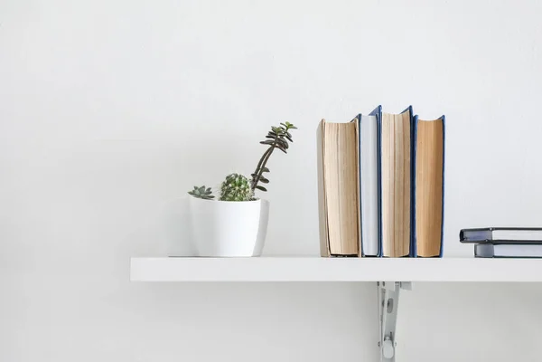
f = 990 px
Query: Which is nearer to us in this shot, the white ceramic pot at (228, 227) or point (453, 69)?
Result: The white ceramic pot at (228, 227).
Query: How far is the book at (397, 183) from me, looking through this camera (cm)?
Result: 140.4 cm.
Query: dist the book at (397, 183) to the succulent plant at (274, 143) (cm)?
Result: 20.3 cm.
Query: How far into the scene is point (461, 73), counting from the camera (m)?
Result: 1.699 m.
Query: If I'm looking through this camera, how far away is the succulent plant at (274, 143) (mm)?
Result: 1489 mm.
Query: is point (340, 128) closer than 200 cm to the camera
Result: Yes.
